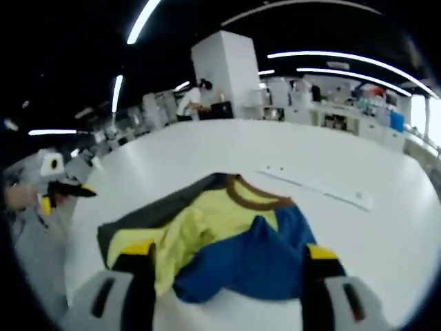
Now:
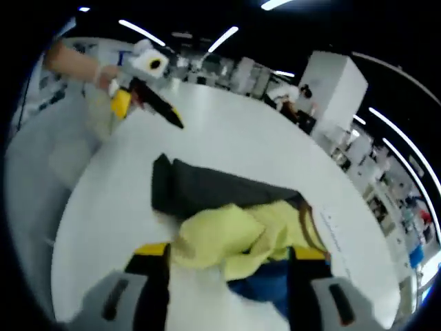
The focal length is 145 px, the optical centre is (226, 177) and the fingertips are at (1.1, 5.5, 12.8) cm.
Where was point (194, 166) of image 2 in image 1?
[118, 219]
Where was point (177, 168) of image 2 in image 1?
[105, 232]
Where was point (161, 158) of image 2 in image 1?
[100, 231]
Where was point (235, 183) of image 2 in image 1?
[147, 210]
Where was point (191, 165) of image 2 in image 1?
[115, 220]
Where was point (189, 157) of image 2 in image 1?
[124, 210]
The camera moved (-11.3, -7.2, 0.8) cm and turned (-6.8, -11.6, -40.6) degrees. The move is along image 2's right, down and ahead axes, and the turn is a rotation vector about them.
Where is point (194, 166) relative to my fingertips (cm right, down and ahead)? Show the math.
Match in image 1: (118, 219)
Lens distortion: too large to triangulate
Estimated depth ≈ 26.6 cm
Right of the camera ≈ -6.0 cm
Down from the camera ≈ -2.1 cm
Offset = (right, down, depth) - fingertips = (-6.0, -2.1, 26.6) - (1.1, 5.5, 12.8) = (-7.1, -7.6, 13.8) cm
Is that point where the fingertips would close? no
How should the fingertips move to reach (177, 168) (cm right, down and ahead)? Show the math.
Match in image 1: (105, 232)
Lens distortion: too large to triangulate
Estimated depth ≈ 24.2 cm
Right of the camera ≈ -8.6 cm
Down from the camera ≈ -1.6 cm
Offset = (right, down, depth) - fingertips = (-8.6, -1.6, 24.2) - (1.1, 5.5, 12.8) = (-9.7, -7.1, 11.4) cm
Is that point where the fingertips would close? no
